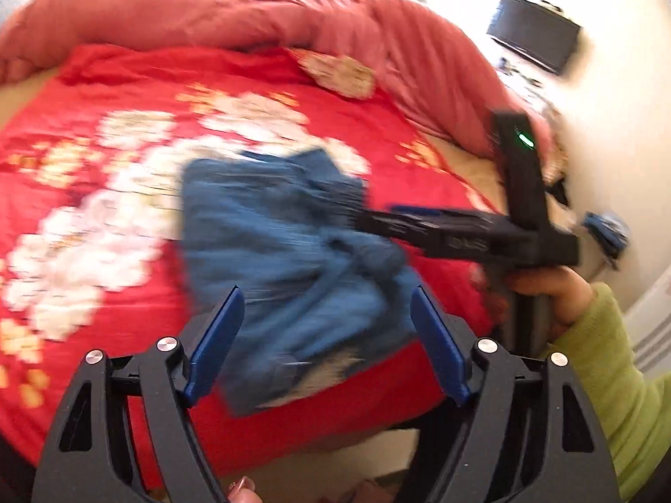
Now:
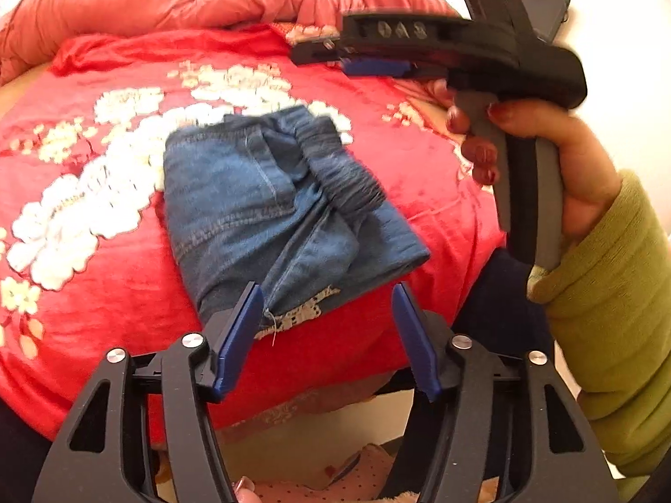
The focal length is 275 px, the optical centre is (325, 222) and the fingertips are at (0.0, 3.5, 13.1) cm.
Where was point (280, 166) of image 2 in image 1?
[304, 222]
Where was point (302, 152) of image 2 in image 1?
[328, 209]
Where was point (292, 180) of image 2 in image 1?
[316, 240]
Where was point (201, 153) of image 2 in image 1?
[222, 197]
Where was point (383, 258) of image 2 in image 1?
[402, 323]
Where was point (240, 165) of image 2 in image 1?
[263, 216]
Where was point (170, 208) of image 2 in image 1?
[184, 260]
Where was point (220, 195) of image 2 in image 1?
[239, 250]
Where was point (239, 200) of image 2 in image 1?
[260, 259]
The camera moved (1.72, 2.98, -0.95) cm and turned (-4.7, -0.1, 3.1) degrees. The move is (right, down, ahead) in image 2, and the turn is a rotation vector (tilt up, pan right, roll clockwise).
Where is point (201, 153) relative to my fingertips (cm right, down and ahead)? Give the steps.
Match in image 1: (222, 197)
Lens distortion: too large to triangulate
Depth ≈ 18.8 cm
Right of the camera ≈ -9.3 cm
Down from the camera ≈ -5.3 cm
From the fingertips = (right, down, depth) − fingertips = (-9.3, -5.3, 18.8) − (0.0, 3.5, 13.1) = (-9.3, -8.8, 5.7) cm
Is that point where the fingertips would close? no
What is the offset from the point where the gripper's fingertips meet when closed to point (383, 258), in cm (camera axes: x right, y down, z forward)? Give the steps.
Match in image 1: (402, 323)
Lens distortion: too large to triangulate
Depth ≈ 19.8 cm
Right of the camera = (x − centre x) × depth ÷ focal length = (383 − 325) × 19.8 ÷ 275 = 4.2 cm
Down from the camera = (y − centre y) × depth ÷ focal length = (258 − 222) × 19.8 ÷ 275 = 2.6 cm
From the fingertips = (right, down, depth) − fingertips = (4.2, 2.6, 19.8) − (0.0, 3.5, 13.1) = (4.2, -0.9, 6.7) cm
Is that point where the fingertips would close? no
